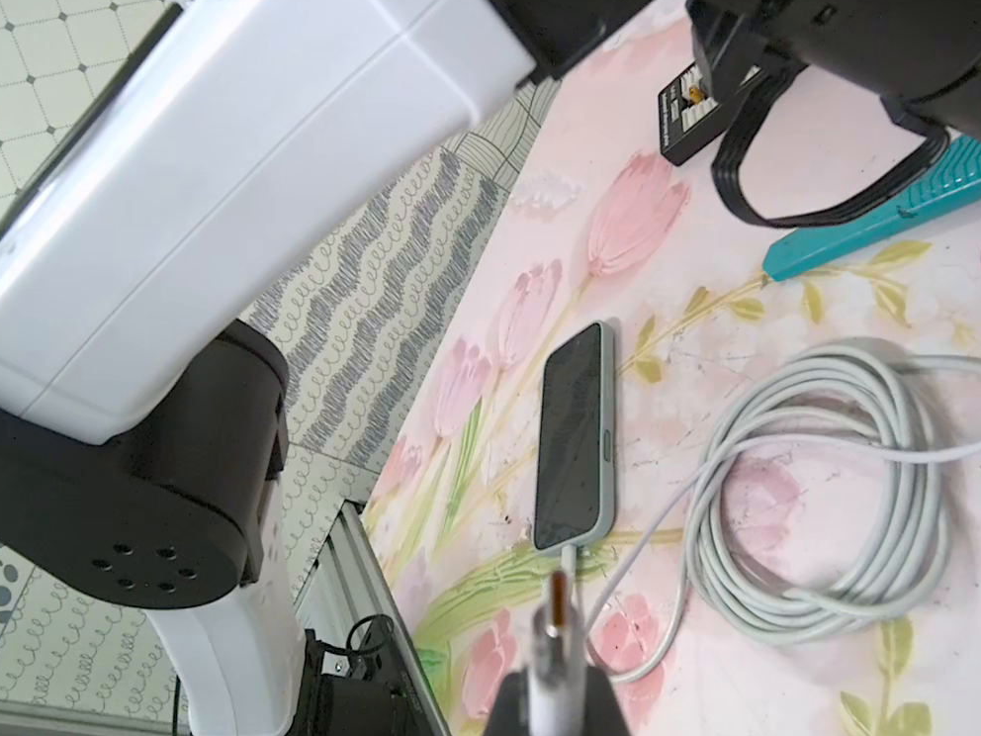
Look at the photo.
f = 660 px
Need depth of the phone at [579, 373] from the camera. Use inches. approximately 18.9 in
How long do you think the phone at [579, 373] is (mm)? approximately 148 mm
